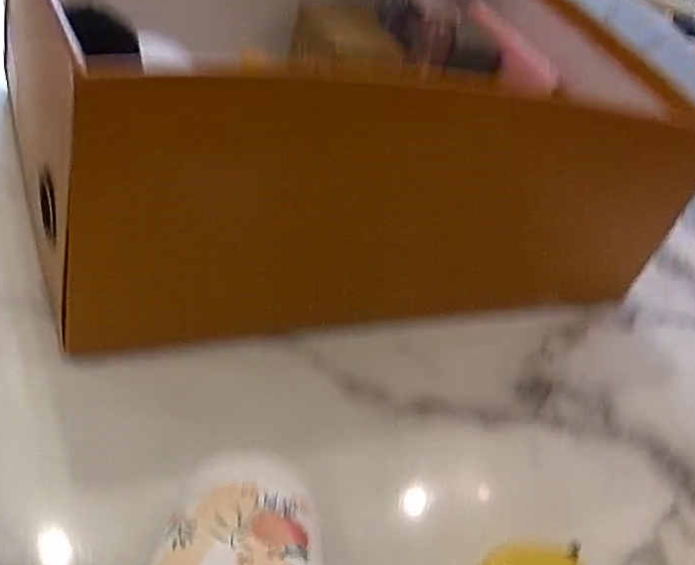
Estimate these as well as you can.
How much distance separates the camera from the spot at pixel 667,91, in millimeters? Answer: About 346 mm.
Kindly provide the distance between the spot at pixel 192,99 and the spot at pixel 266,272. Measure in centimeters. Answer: About 8.0 cm.
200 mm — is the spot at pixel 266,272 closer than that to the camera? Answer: Nope.
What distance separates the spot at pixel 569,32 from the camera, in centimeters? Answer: About 40.9 cm.
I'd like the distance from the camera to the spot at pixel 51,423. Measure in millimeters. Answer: About 235 mm.
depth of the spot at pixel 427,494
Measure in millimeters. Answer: About 262 mm.
